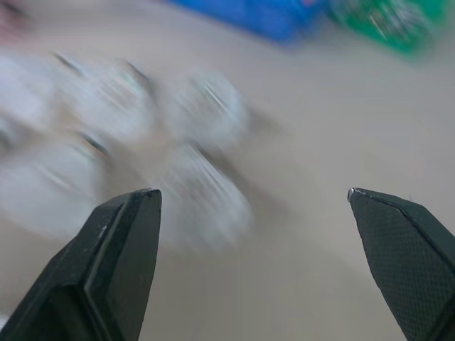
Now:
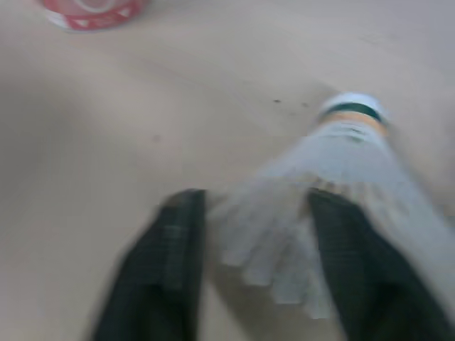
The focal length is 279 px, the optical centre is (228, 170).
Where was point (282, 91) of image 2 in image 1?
[57, 48]
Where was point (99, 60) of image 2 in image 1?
out of view
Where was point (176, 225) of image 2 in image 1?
on the gripper
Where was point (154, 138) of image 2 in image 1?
out of view
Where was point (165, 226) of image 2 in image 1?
on the gripper
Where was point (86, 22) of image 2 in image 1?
out of view
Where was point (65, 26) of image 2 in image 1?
out of view
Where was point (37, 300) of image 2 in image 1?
out of view
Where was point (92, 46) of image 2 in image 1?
out of view
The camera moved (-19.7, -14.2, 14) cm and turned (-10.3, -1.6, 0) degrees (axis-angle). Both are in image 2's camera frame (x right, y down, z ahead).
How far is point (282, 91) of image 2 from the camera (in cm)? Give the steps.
Same point in image 1: (57, 48)
Lens distortion: small
Corrected for the turn = (57, 48) rotated by (10.3, 1.6, 0) degrees = (51, -15)
Parallax in x = 51 - 282 = -231 px
Pixels from centre = 51 - 228 = -177 px
Depth = (focal length * move right - pixels from centre * move ahead) / parallax = (279 * (-19.7) - (-177) * 14) / (-231) = (-5496.3 - (-2478)) / (-231) = -3018.3 / (-231) = 13.1 cm
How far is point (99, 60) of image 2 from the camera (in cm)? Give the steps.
Same point in image 1: out of view, so can't triangulate
Estimated depth ≈ 13.3 cm
